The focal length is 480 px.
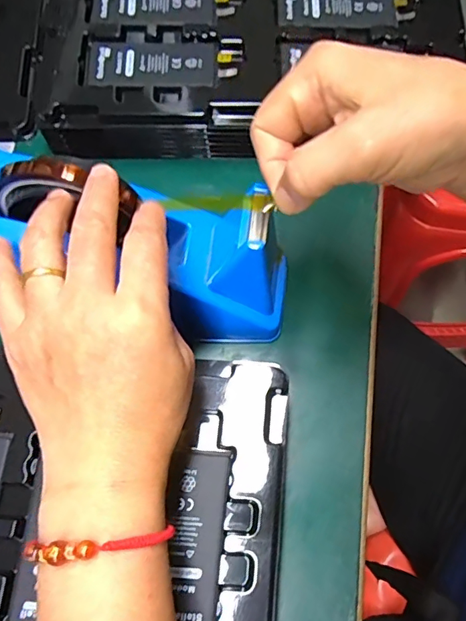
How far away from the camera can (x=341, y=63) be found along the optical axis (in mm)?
222

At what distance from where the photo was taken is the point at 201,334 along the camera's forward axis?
34.5cm

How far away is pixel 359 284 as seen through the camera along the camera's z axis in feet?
1.189

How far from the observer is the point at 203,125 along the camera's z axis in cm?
39.3

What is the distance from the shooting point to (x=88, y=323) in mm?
207

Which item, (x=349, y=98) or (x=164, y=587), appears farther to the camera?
(x=349, y=98)

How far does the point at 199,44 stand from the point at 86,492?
355 mm

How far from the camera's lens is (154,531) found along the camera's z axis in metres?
0.202

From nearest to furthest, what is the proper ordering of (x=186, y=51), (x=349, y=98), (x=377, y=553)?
(x=349, y=98)
(x=186, y=51)
(x=377, y=553)

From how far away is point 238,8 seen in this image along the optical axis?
1.417 ft

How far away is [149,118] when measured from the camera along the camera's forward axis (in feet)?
1.283

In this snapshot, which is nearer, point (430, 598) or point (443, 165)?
point (443, 165)

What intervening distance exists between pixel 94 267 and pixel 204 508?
14.1 cm

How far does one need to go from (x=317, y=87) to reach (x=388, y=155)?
50 mm

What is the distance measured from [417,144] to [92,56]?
12.04 inches

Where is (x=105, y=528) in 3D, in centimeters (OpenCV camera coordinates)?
(-5.2, 9.1, 19.3)

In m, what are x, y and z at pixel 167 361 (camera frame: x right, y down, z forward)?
(-0.028, 0.025, 0.216)

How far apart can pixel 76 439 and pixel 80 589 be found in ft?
0.199

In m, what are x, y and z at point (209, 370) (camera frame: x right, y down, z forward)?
(-0.013, 0.039, 0.295)

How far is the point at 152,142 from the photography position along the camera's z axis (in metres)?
0.413

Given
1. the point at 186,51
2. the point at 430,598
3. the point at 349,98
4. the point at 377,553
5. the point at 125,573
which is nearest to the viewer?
the point at 125,573

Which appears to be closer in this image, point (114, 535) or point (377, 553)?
point (114, 535)

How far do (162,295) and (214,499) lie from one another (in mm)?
121
